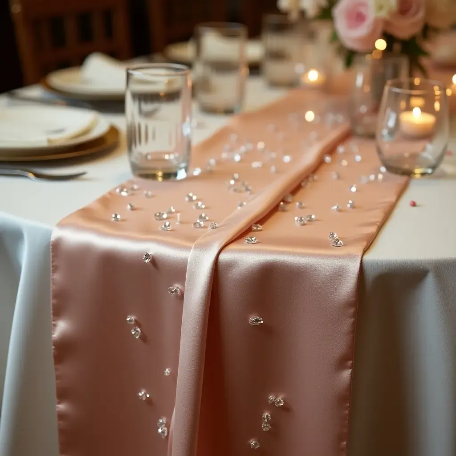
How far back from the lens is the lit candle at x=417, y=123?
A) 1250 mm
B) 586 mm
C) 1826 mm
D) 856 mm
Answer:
A)
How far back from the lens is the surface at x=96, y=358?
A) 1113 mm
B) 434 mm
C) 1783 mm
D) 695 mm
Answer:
A)
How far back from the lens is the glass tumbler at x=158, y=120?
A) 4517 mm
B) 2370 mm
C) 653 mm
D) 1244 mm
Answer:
D)
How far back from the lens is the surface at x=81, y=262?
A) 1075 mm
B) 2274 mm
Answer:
A)
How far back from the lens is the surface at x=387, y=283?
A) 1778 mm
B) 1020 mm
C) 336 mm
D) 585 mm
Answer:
B)
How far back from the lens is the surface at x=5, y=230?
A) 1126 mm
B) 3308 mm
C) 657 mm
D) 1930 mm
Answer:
A)
